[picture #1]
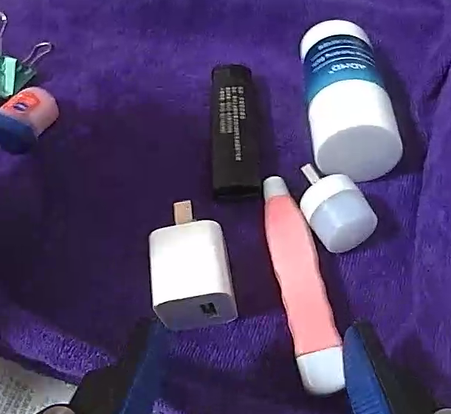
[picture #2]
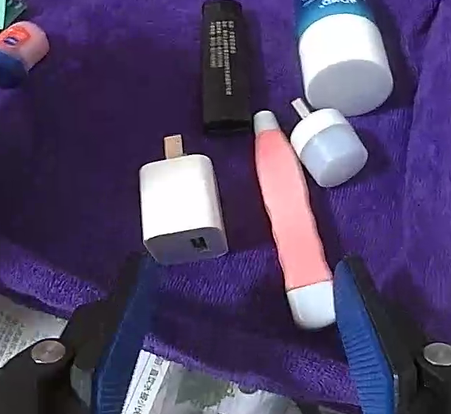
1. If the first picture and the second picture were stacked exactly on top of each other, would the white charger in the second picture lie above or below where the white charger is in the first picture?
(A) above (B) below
(A)
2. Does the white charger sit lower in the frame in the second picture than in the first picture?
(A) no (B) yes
(A)
